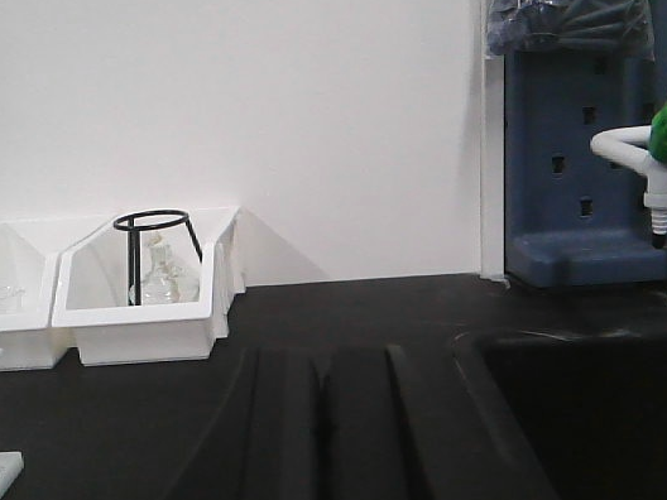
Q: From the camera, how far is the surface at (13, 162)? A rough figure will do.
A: 0.80 m
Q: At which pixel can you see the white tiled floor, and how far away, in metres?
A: Can't see any white tiled floor
